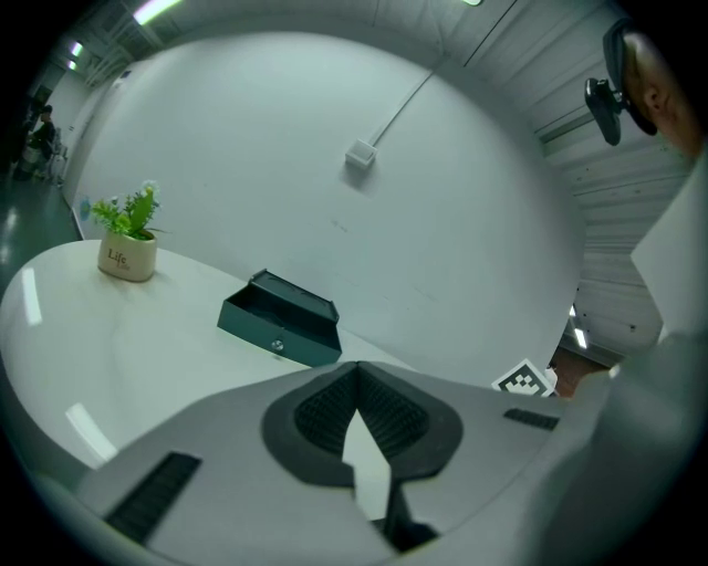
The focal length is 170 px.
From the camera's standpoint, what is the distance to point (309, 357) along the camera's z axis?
11.77 inches

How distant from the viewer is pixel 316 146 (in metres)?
0.506

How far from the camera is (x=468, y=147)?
1.840 feet

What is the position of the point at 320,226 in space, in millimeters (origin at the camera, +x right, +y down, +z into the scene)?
(-115, -190, 547)

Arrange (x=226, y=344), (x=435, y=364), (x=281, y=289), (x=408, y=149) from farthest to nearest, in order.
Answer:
(x=435, y=364)
(x=408, y=149)
(x=281, y=289)
(x=226, y=344)

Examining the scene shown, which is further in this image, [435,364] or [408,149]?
[435,364]

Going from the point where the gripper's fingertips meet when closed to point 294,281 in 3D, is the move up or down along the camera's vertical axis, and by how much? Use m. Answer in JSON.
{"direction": "up", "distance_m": 0.054}

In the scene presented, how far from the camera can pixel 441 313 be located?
24.73 inches

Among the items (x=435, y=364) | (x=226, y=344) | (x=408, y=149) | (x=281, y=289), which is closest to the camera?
(x=226, y=344)

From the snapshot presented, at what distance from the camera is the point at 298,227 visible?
538 millimetres

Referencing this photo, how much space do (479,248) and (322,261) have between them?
65.7 cm

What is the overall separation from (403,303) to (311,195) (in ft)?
1.677

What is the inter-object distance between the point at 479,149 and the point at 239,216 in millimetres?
1098

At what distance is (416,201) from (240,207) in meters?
0.647

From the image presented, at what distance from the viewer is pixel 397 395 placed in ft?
0.228

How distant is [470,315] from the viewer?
2.117ft

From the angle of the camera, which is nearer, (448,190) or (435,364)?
(448,190)

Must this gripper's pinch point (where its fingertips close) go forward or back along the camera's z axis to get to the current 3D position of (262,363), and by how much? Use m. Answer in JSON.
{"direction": "forward", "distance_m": 0.133}

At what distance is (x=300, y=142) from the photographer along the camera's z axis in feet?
1.628

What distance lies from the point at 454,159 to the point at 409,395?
34.10 inches

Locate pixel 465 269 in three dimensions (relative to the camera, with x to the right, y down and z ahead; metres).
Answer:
(0.461, -0.052, 0.619)

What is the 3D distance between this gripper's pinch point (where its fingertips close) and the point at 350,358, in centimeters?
34.0

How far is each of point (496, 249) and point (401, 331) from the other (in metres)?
0.582

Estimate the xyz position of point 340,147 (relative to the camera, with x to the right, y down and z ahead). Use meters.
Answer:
(-0.051, -0.494, 0.517)

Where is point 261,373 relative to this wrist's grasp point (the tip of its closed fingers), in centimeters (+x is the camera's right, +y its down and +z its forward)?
(-15.2, 9.0, 11.2)

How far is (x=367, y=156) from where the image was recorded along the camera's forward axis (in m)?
0.495
